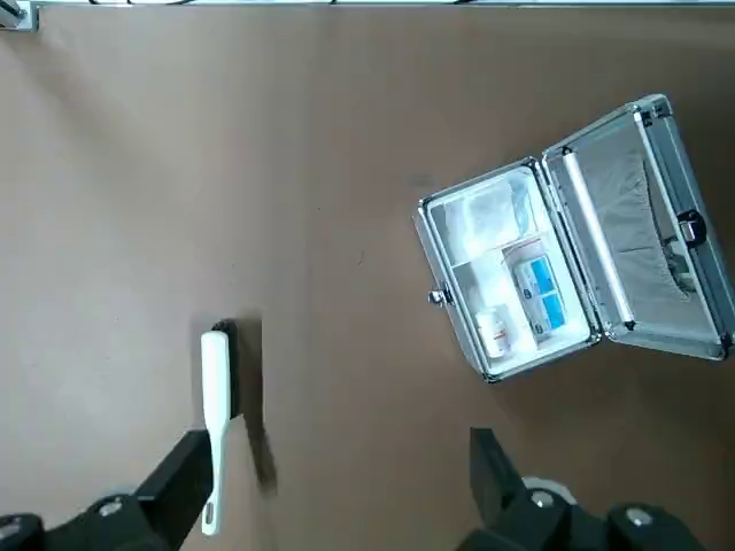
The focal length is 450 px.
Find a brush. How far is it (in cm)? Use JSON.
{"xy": [221, 389], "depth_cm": 62.9}
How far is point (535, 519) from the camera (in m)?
0.089
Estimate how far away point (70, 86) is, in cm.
66.8
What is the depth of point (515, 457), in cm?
68.1
